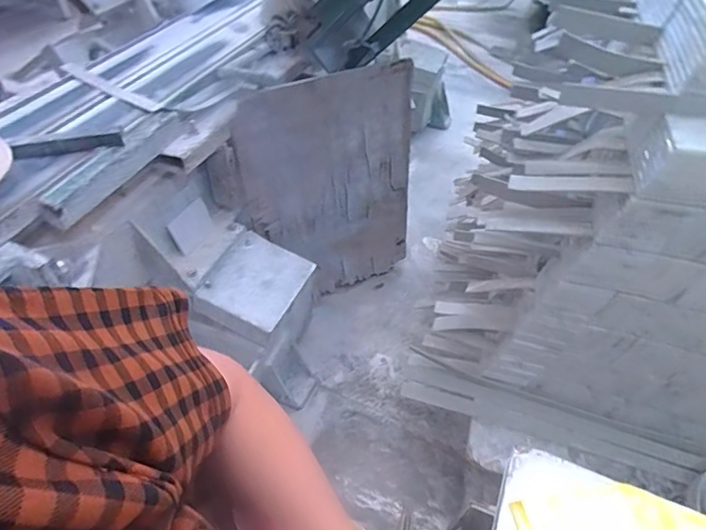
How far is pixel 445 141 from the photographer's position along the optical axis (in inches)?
101.93

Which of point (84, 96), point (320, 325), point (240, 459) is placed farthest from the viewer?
point (320, 325)

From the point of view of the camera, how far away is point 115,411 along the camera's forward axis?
0.18 metres

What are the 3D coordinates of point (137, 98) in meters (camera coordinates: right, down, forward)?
(-0.541, -0.419, 1.173)

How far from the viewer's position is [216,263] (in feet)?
4.13

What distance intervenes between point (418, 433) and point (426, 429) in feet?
0.09

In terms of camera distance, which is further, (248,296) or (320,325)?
(320,325)

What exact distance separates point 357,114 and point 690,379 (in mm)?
1028

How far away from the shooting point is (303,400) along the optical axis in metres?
1.41

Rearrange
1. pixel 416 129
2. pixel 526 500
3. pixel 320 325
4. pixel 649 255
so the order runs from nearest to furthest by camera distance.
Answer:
pixel 526 500 → pixel 649 255 → pixel 320 325 → pixel 416 129

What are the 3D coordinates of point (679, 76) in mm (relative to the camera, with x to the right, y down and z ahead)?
(492, -284, 704)

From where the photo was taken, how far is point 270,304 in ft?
4.04

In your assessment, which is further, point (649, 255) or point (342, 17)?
point (342, 17)

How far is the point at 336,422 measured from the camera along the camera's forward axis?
1.37 m

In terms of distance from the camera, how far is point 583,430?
3.606 feet

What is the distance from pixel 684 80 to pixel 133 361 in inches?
32.37

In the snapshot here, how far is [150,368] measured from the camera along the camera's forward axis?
229 millimetres

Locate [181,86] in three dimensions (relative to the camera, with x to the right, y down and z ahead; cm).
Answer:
(-44.5, -46.3, 121.2)

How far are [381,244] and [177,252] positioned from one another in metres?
0.73

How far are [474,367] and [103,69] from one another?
1277mm

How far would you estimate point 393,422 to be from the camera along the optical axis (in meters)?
1.37

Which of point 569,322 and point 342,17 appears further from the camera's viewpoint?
point 342,17

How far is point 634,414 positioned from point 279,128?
111.6 cm
